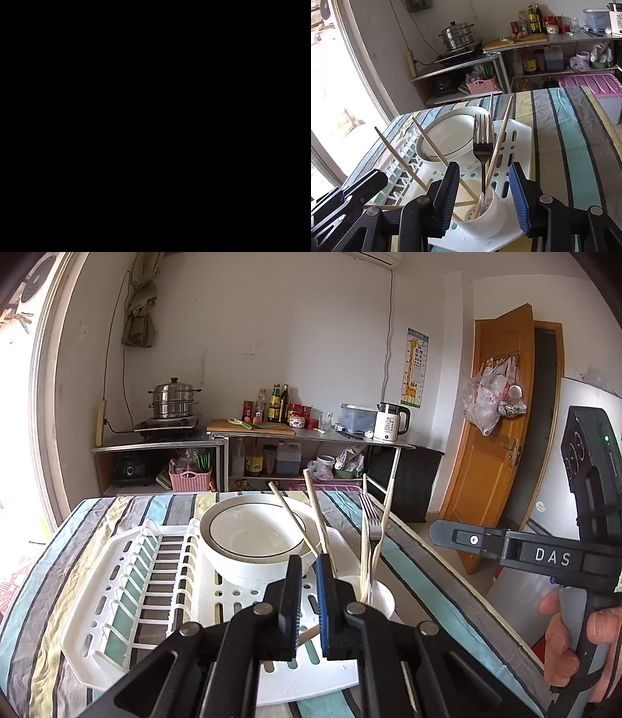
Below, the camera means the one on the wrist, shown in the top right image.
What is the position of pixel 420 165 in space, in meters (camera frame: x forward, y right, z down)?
(0.384, -0.108, 0.091)

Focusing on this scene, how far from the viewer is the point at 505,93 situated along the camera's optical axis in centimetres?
121.2

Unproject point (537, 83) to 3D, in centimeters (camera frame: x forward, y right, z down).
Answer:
(144.9, 64.1, -38.8)

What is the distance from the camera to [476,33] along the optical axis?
140.7 centimetres

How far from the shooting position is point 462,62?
3.755ft

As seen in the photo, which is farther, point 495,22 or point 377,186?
point 495,22

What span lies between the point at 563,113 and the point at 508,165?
0.192 m

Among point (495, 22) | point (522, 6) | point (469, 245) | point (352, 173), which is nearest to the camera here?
point (469, 245)

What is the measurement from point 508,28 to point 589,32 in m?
0.687

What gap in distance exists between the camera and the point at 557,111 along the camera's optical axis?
0.370m

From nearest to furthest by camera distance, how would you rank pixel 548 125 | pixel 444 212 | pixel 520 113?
pixel 444 212 → pixel 548 125 → pixel 520 113

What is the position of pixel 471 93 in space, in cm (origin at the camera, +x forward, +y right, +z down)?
(130.1, 3.8, -24.6)

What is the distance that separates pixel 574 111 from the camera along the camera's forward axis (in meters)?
0.342

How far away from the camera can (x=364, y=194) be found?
0.445 ft

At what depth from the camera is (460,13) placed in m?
1.334

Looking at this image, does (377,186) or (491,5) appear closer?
(377,186)

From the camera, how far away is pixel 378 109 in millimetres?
1211

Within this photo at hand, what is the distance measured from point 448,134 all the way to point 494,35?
1.334 meters

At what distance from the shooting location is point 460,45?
4.000 ft

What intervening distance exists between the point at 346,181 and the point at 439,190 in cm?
56.4

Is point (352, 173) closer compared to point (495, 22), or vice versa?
point (352, 173)

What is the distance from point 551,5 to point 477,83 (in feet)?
3.067

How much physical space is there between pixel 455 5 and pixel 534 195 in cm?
167.1
